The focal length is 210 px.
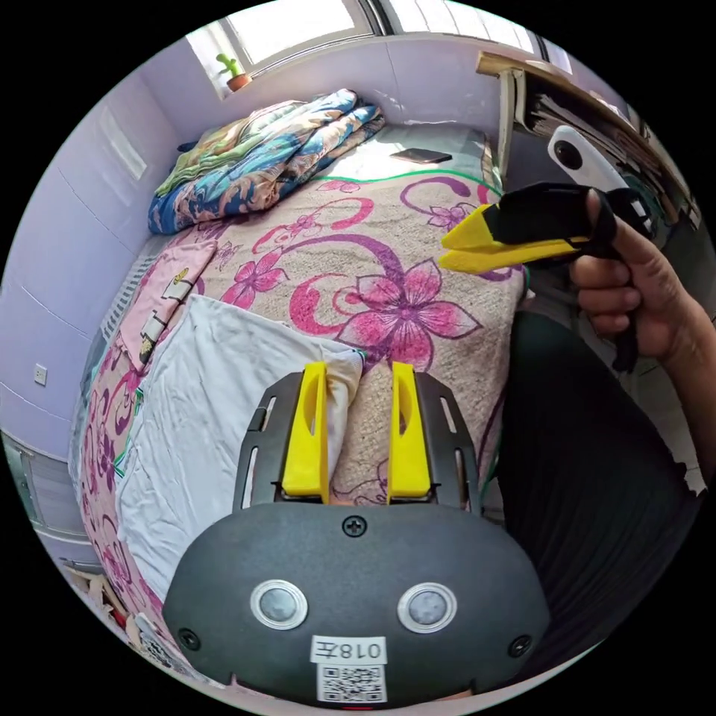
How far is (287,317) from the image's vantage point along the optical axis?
241mm
